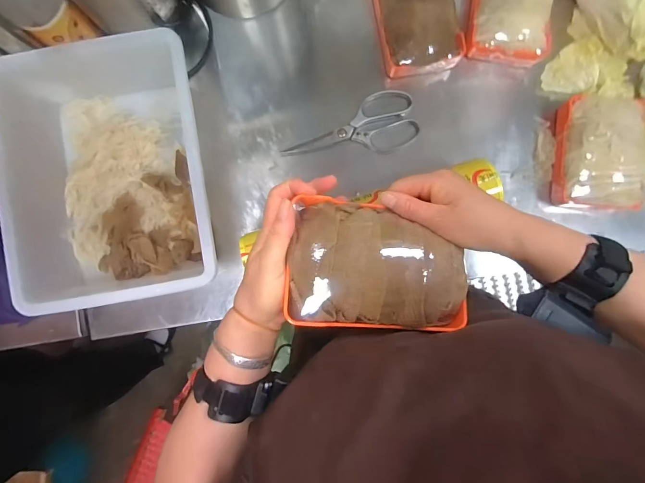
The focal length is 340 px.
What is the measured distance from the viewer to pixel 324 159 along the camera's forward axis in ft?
1.827

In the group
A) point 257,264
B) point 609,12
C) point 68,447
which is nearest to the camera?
point 257,264

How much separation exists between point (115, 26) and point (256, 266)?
0.478 meters

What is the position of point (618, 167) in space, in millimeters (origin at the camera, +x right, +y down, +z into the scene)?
(430, -107, 495)

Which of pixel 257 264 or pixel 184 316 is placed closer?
pixel 257 264

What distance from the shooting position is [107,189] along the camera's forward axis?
0.529 metres

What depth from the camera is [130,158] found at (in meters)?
0.537

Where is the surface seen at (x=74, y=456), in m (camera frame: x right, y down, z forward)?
(-0.806, 0.699, 1.108)

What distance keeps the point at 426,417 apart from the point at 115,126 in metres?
0.593

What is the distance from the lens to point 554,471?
0.180 m

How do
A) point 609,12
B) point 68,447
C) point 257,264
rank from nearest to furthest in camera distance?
point 257,264
point 609,12
point 68,447

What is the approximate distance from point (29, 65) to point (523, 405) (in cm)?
70.7

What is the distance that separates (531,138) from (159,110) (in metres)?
0.600

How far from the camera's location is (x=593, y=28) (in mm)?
533

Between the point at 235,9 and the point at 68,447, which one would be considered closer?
the point at 235,9

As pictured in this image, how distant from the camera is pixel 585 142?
503 millimetres

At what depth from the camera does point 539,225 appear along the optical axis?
0.296 m

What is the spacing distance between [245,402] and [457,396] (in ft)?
0.634

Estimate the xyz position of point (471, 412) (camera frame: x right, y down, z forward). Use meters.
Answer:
(0.094, 0.108, 0.216)

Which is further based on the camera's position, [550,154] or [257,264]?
[550,154]

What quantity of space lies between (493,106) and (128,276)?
64.2 cm

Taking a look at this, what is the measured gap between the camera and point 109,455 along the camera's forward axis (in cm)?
128.9

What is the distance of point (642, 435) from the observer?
0.588ft
